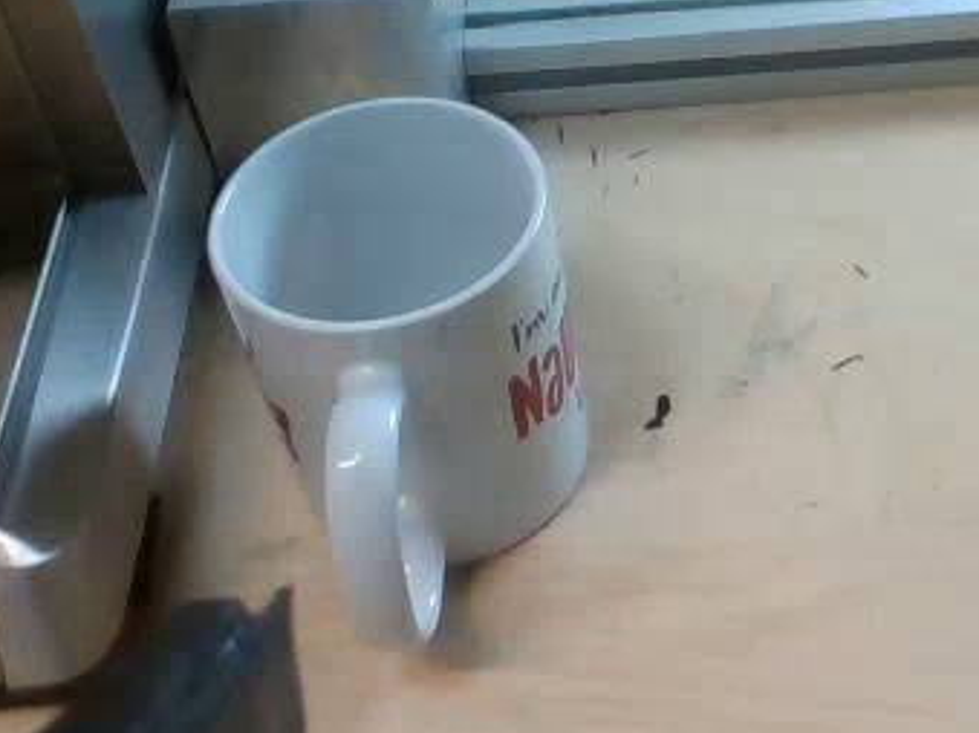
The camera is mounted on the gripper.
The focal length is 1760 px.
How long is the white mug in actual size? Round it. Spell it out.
twelve centimetres
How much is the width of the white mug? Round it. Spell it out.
eight centimetres
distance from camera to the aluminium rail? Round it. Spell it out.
fifty-six centimetres
